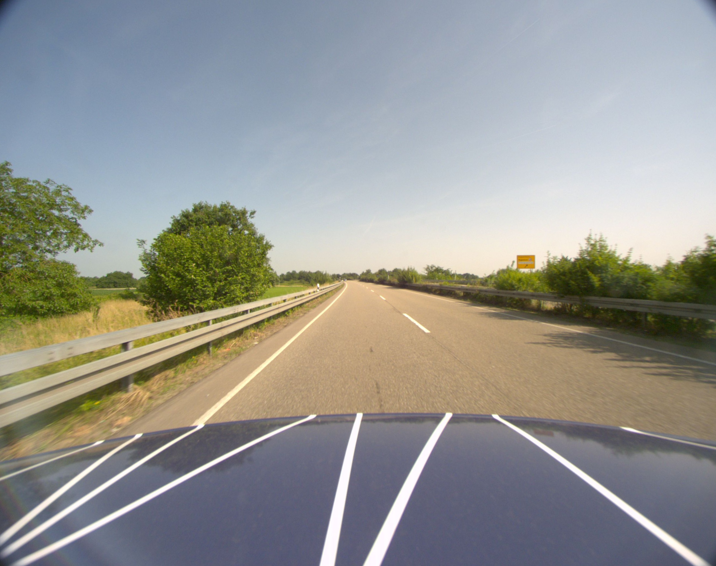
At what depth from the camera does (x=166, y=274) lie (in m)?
9.45

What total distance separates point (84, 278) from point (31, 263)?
4.70m

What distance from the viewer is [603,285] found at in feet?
25.5

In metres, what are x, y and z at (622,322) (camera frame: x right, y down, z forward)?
(7.34, 1.10, 7.30)

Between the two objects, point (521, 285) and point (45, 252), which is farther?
point (45, 252)

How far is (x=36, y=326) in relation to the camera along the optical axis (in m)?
18.7

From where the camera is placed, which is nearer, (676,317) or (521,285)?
(676,317)

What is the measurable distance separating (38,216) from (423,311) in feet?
96.0

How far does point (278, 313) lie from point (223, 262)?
9.62 ft

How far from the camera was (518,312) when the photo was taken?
11777mm

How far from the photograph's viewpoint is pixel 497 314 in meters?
10.7

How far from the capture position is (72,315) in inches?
928

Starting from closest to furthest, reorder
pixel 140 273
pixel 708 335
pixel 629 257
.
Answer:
1. pixel 708 335
2. pixel 629 257
3. pixel 140 273

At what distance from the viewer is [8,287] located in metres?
21.9

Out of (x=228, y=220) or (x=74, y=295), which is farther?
(x=228, y=220)

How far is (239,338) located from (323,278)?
5282 cm

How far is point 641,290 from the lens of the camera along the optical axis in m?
6.80

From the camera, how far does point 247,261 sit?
11.8 metres

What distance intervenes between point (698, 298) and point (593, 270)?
2.68 m

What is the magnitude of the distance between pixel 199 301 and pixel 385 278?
5336 cm

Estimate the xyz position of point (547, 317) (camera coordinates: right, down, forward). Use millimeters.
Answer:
(7131, 1321, 9949)

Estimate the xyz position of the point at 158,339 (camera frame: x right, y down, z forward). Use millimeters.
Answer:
(-3181, 904, 4238)

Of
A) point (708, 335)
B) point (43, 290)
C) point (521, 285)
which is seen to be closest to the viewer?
point (708, 335)
